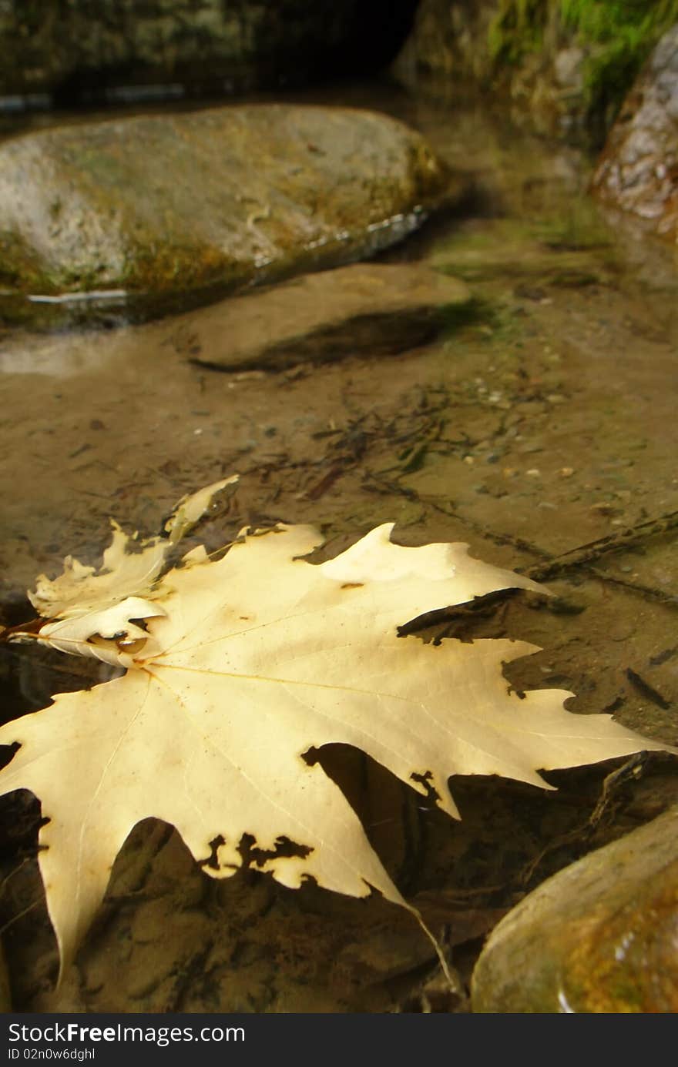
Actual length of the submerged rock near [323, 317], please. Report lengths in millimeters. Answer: 200
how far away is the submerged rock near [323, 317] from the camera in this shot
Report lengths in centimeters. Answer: 95.1
